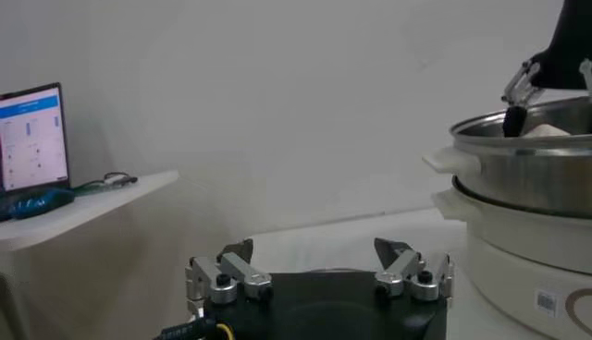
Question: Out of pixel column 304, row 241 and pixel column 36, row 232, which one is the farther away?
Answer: pixel column 304, row 241

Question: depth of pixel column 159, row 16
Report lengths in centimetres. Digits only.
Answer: 70.5

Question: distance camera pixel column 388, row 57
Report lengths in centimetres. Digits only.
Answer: 66.2

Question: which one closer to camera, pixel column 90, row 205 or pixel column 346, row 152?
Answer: pixel column 90, row 205

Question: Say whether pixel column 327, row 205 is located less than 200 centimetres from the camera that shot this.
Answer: Yes

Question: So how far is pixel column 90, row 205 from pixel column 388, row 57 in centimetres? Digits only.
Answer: 63.1

